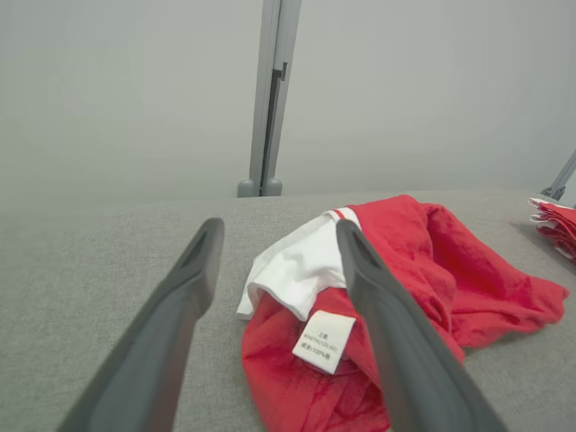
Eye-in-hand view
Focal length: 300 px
In this image, the depth of the garment seen at x=446, y=282 is roughly 20.6 centimeters.
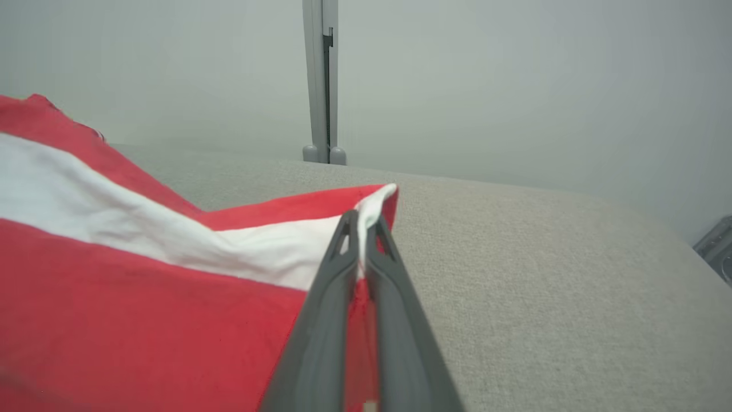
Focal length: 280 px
In this image, the depth of the spot at x=370, y=70 is roughly 57.4 centimeters.
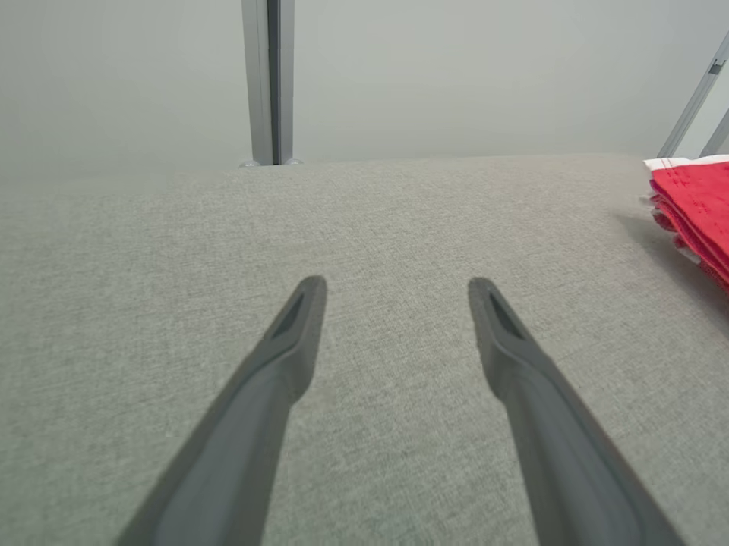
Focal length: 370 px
In this image, the depth of the metal post seen at x=262, y=80 is roughly 54.2 centimeters.
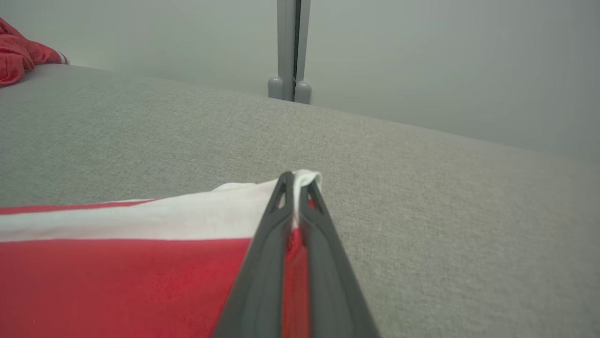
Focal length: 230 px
In this image, the depth of the spot at x=302, y=61 is roughly 51.3 centimeters.
